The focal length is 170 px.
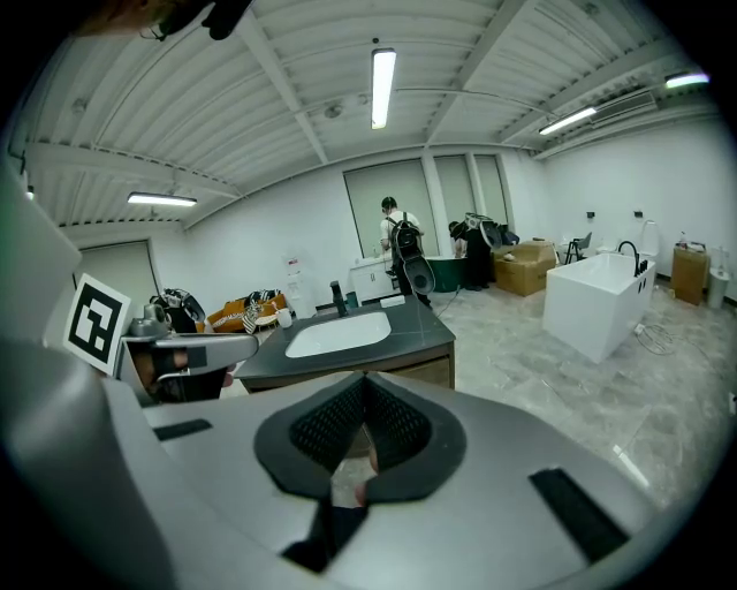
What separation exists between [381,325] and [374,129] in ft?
10.174

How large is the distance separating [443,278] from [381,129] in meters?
2.715

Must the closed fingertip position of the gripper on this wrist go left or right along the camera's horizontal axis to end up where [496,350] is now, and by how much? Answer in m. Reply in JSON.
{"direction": "right", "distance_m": 1.133}

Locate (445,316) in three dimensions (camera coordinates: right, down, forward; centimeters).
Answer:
(99.0, 35.1, 212.1)

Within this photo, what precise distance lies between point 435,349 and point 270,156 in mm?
3343

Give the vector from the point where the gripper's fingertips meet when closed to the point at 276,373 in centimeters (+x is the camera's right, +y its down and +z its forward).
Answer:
(-30.7, 23.8, 41.4)

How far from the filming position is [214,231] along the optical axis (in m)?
2.991

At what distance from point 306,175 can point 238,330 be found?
3.327m

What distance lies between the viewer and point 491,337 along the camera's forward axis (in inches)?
57.84

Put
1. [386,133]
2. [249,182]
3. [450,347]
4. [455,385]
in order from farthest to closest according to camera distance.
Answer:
[249,182], [386,133], [455,385], [450,347]

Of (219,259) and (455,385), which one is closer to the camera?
(455,385)

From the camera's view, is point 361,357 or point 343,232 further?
point 343,232

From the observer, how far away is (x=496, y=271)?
95.75 inches

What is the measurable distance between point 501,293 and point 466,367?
1698 millimetres

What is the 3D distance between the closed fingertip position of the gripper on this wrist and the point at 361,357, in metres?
0.459

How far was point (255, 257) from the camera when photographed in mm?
3195

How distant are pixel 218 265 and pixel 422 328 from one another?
4.464 metres

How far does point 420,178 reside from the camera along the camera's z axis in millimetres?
3006

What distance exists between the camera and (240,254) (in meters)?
3.157

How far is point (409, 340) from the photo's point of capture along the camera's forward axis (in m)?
0.554

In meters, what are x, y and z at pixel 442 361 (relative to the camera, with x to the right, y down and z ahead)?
(0.251, 0.244, 0.536)

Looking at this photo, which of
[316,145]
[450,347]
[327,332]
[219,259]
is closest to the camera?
[450,347]

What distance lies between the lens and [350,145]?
100.59 inches

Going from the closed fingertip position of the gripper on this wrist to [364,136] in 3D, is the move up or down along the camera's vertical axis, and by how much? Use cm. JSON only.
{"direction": "up", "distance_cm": 261.9}

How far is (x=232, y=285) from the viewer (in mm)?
3303

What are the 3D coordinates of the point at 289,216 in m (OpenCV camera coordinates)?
(-1.528, -1.417, 3.046)

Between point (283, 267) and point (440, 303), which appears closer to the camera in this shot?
point (440, 303)
